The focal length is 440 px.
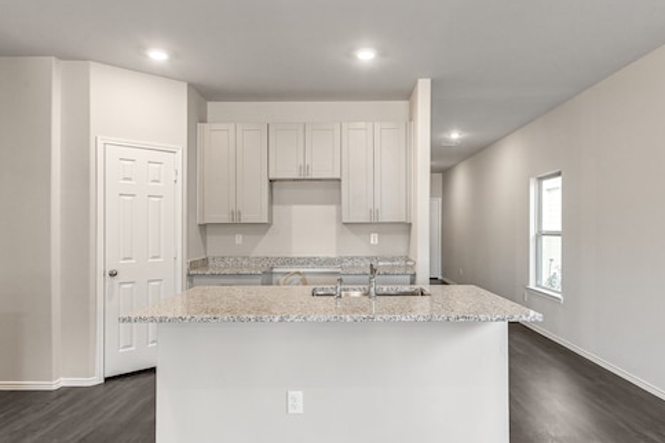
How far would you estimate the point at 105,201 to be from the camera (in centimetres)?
371

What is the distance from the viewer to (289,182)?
4911 millimetres

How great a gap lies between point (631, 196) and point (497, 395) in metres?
2.47

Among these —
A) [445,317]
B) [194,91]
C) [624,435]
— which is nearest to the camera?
[445,317]

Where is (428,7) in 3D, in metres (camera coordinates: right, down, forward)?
(0.60, -1.33, 2.81)

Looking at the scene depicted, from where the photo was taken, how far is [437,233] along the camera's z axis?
10816mm

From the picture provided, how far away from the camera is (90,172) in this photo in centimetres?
365

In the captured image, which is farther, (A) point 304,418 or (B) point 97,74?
(B) point 97,74

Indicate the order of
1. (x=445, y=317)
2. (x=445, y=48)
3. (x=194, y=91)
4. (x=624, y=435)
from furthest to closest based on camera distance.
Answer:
(x=194, y=91)
(x=445, y=48)
(x=624, y=435)
(x=445, y=317)

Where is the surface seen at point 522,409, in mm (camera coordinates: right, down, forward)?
(1349, 1339, 3142)

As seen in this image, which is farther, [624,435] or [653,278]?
[653,278]

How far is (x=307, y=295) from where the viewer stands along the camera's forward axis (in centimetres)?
265

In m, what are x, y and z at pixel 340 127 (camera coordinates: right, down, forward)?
(0.08, -0.97, 4.62)

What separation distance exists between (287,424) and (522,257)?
4662mm

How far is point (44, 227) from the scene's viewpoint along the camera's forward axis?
140 inches

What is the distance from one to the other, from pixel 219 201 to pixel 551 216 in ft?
13.0

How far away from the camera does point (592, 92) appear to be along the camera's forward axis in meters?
4.34

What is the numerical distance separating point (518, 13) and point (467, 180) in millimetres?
6013

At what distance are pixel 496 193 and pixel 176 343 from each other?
19.5 ft

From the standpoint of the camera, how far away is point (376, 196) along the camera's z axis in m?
4.60

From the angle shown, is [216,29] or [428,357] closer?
[428,357]

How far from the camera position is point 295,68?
384 centimetres

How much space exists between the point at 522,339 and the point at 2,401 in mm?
5083
